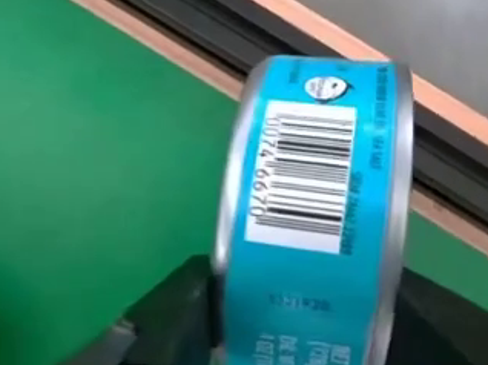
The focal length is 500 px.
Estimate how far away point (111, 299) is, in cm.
16.9
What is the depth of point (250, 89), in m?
0.107
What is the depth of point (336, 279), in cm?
9.1
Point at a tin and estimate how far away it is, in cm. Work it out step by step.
Pixel: (307, 258)
Opposite edges: (218, 213), (404, 239)
Apparent size = sqrt((404 - 218)^2 + (239 - 213)^2) = 188 px
Actual size: about 3.5 cm
Depth = focal length * actual size / apparent size = 500 * 3.5 / 188 = 9.3 cm
